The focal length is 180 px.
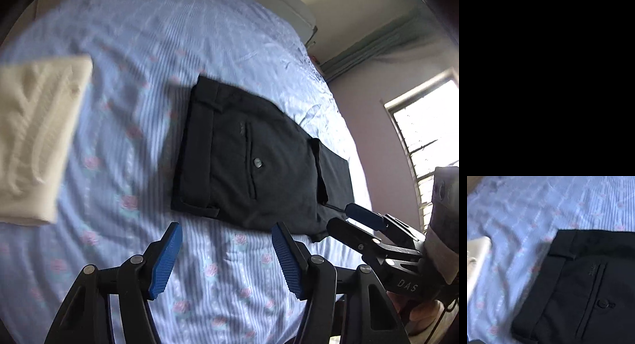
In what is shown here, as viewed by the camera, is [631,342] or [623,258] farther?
[623,258]

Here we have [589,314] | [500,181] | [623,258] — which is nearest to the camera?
[589,314]

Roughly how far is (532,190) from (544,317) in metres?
0.455

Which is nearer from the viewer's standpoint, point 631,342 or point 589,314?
point 631,342

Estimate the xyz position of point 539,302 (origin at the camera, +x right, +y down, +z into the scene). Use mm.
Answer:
(-19, 66, 282)

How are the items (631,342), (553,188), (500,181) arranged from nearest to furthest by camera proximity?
1. (631,342)
2. (553,188)
3. (500,181)

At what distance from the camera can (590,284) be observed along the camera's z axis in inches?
11.14

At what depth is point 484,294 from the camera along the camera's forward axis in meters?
0.350

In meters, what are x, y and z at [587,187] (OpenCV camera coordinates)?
(0.098, -0.225, 0.510)

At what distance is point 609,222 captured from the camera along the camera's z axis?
38.6cm

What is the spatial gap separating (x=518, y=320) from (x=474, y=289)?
6.34 inches

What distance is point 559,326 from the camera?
10.06 inches

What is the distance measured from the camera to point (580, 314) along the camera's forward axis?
0.255 m

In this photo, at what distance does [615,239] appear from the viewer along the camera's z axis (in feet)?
1.033

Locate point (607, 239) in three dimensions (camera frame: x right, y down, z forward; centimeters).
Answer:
(10.2, -4.0, 32.1)

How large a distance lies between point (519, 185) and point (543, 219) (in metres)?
0.299

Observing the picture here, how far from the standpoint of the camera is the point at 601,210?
1.383 ft

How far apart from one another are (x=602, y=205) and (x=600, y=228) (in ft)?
0.301

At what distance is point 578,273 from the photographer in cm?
30.3

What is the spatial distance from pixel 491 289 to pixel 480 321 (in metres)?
0.068

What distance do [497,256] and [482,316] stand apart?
5.66 inches

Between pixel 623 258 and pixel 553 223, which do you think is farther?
pixel 553 223

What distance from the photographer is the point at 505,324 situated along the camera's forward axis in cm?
29.4
